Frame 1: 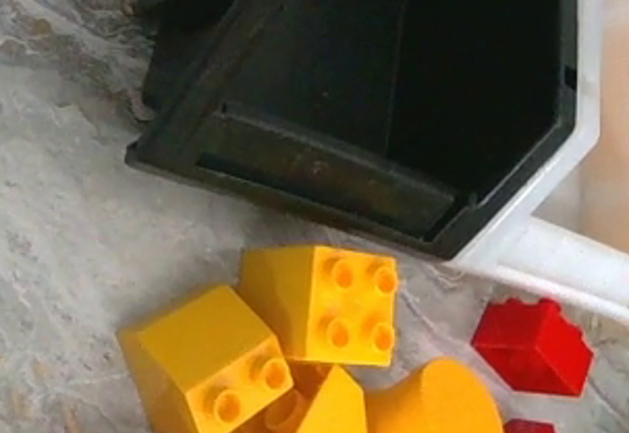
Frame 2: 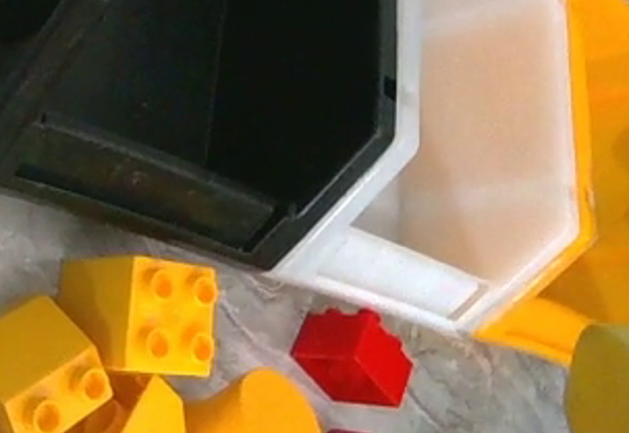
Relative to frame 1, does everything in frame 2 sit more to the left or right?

Left.

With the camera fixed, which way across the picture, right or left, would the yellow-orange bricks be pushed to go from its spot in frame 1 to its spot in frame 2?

Left.

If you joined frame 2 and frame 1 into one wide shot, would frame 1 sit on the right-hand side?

No.

